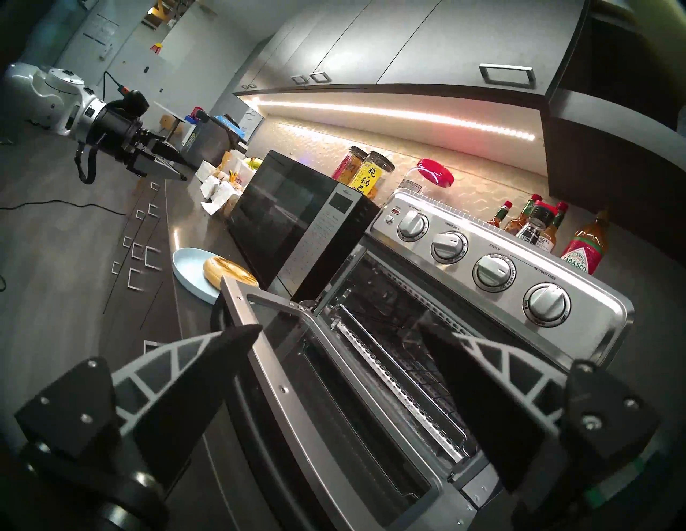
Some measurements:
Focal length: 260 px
Query: I want to know how far the surface at (242, 48) is from the camera. Report lengths in m. Answer in JSON.
Result: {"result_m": 4.13}
Query: Can you measure the surface at (157, 122) to the surface at (111, 240)? Report lengths in m. Answer in JSON.
Result: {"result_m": 3.50}
Query: What distance is the surface at (360, 117) from the camera at? Report lengths in m. Answer in JSON.
Result: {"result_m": 1.10}
Query: In this picture, how far from the camera is the surface at (157, 122)? Report lengths in m. Answer in JSON.
Result: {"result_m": 4.05}
Query: I need the depth offset of the surface at (111, 240) relative to the surface at (336, 483), please. Report lengths in m. Answer in JSON.
Result: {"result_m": 1.62}
Query: Is the camera closer to the surface at (518, 203) than to the surface at (198, 185)? Answer in JSON.
Result: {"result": true}
Query: The surface at (336, 483) is how far from the surface at (360, 117)? Report lengths in m. Answer in JSON.
Result: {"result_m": 1.22}
